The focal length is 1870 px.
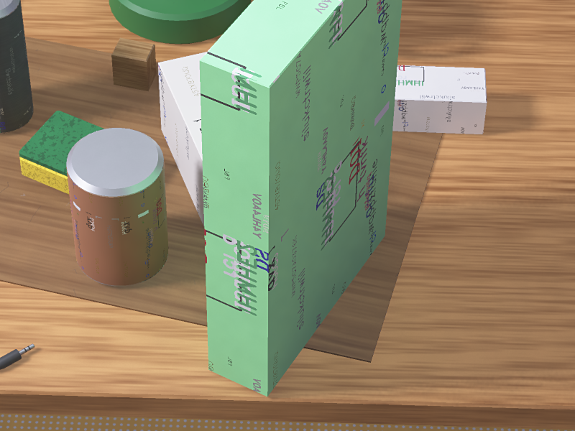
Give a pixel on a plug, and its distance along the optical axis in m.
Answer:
[14, 356], 1.420 m

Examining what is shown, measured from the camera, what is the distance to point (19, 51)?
1540 mm

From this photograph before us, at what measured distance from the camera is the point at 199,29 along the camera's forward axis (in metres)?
1.667

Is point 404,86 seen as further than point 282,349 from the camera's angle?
Yes

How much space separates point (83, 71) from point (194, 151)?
0.210 m

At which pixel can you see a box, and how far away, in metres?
(292,172), 1.269 metres

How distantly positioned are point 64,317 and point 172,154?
0.195 m

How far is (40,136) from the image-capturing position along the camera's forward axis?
155.4cm

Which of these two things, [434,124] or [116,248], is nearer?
[116,248]

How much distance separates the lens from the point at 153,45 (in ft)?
5.320

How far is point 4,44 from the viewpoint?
1522 millimetres

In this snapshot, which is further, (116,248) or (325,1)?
(116,248)

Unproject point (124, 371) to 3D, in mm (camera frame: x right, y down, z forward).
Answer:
(-124, 118, 1422)

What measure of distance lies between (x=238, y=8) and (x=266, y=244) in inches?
17.82

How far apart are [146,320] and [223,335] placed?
0.099 metres

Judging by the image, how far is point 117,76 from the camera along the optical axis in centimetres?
163.0

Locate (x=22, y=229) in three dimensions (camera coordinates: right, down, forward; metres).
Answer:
(-0.215, 0.011, 1.519)

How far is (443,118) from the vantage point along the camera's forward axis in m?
1.589

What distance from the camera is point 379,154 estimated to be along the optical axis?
1.425 metres
